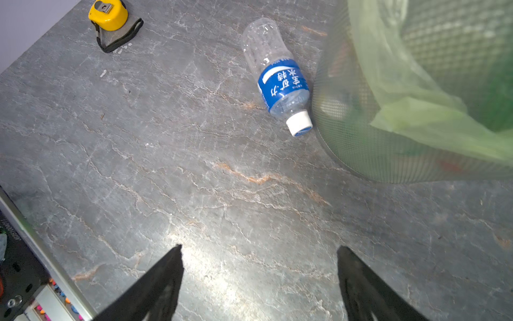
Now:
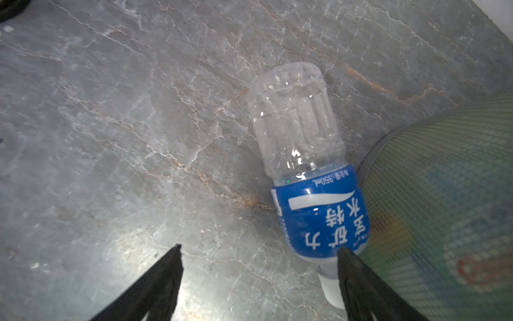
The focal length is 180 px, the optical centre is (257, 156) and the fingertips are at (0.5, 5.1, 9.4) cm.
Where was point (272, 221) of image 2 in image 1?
[263, 114]
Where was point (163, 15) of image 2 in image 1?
[198, 23]
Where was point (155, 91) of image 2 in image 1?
[196, 58]
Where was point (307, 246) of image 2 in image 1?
[272, 95]
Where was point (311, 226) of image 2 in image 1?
[272, 84]
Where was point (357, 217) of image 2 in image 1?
[293, 76]
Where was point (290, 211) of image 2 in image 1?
[263, 85]
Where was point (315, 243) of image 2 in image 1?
[275, 92]
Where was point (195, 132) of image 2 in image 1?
[218, 75]
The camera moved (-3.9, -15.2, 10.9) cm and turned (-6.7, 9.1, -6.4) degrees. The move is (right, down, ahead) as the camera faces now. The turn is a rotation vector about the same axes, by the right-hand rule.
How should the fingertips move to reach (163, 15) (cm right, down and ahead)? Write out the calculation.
Same point in image 1: (198, 23)
Lens distortion: small, but non-square pixels can throw off triangulation
Depth by eye ~ 17.6 cm
Right of the camera ~ -9.3 cm
Down from the camera ~ -12.8 cm
Offset = (right, down, depth) - fingertips = (-9.3, -12.8, 17.6) - (0.5, 5.1, 9.4) = (-9.8, -17.9, 8.2) cm
Between the fingers? no
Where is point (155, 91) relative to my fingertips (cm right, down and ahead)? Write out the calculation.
Same point in image 1: (196, 58)
Lens distortion: small, but non-square pixels can throw off triangulation
Depth by eye ~ 16.7 cm
Right of the camera ~ -9.6 cm
Down from the camera ~ -5.6 cm
Offset = (right, down, depth) - fingertips = (-9.6, -5.6, 16.7) - (0.5, 5.1, 9.4) = (-10.1, -10.7, 7.3) cm
Between the fingers? no
